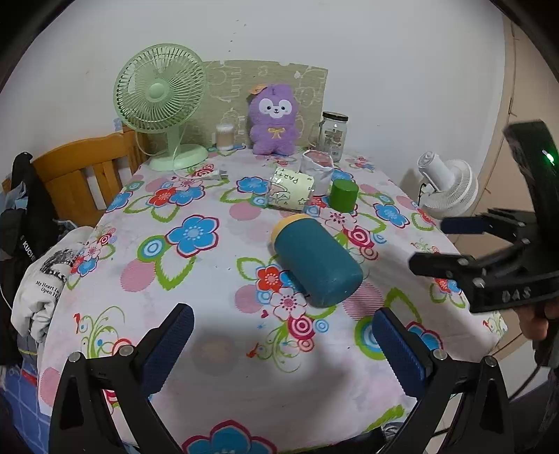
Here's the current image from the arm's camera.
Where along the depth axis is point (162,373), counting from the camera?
about 6.9 centimeters
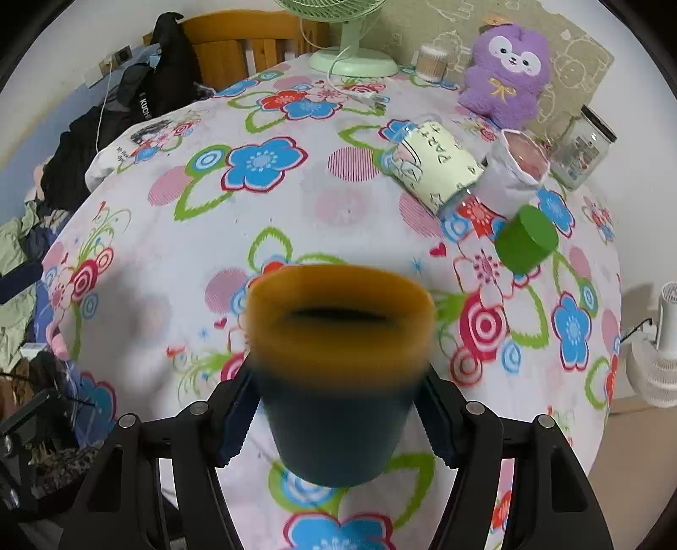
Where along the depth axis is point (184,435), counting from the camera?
about 5.9 centimeters
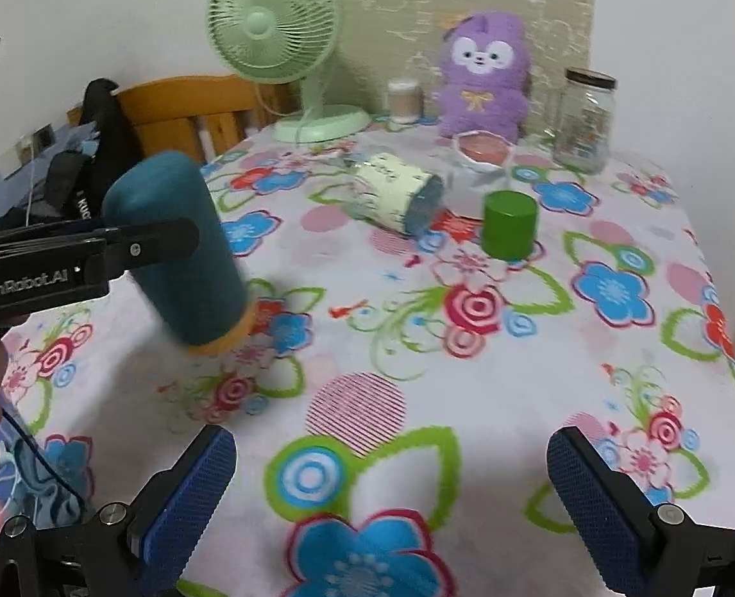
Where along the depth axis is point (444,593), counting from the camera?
about 14.7 centimeters
